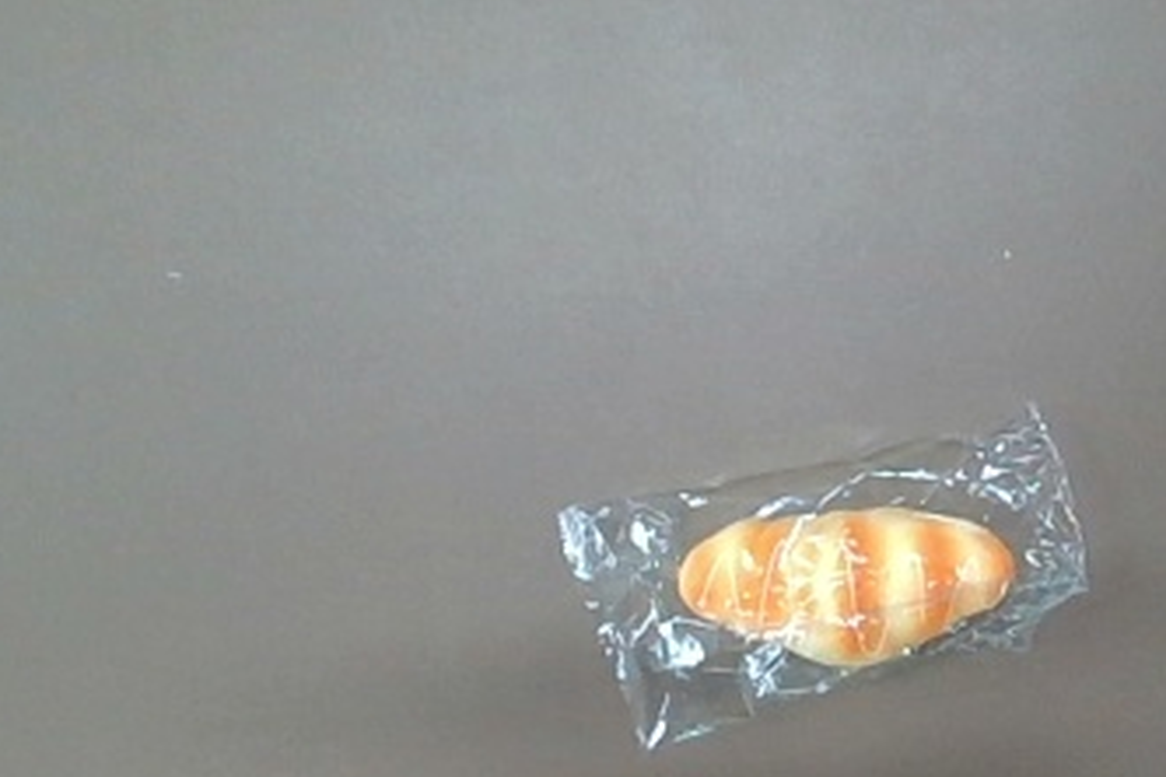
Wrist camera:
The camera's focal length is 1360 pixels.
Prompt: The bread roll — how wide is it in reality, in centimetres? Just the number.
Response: 6.3

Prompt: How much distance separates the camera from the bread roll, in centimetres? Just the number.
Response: 53.1

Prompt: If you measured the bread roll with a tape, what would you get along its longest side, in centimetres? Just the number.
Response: 13.1

